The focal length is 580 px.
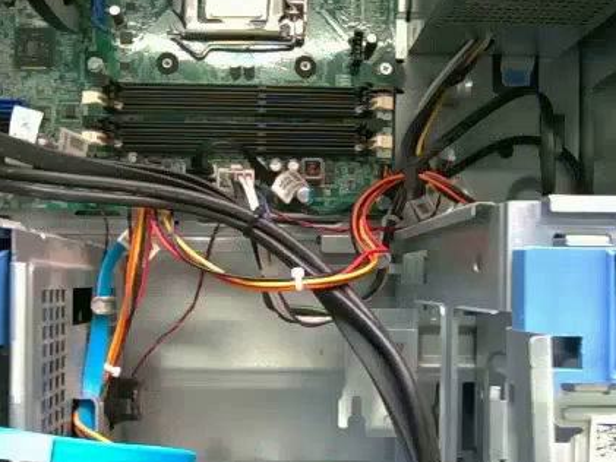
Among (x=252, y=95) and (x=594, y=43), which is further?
(x=594, y=43)

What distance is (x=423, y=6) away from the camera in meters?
0.326

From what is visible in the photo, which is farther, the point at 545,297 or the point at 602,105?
the point at 602,105

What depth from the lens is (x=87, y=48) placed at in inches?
12.44

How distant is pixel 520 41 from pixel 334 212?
14.6cm

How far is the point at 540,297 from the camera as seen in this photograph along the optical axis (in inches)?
6.57

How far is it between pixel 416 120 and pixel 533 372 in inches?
7.04

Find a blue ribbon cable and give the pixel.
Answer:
(57, 451)

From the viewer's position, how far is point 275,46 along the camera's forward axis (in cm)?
32.1

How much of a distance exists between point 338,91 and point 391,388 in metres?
0.172

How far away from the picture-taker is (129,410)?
0.285m

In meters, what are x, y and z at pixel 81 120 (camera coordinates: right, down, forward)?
(-0.122, -0.059, 0.311)

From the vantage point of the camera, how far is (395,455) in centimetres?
32.1

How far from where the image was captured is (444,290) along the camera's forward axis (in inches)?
9.03

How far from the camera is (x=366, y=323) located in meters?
0.205

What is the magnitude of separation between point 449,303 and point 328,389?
123mm

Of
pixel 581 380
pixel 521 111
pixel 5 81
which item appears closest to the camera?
pixel 581 380

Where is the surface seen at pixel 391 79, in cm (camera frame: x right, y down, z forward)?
(4.4, -8.1, 32.0)
